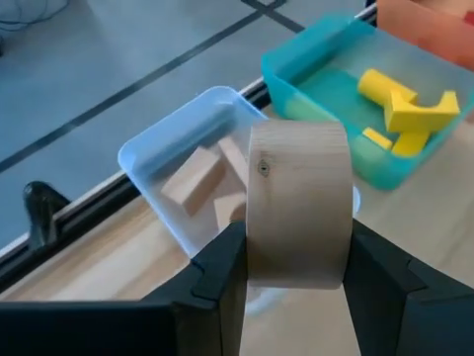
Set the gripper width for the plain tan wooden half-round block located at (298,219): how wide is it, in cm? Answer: 2.9
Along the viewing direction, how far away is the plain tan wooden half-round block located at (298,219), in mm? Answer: 91
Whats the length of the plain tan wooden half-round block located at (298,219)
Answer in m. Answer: 0.053
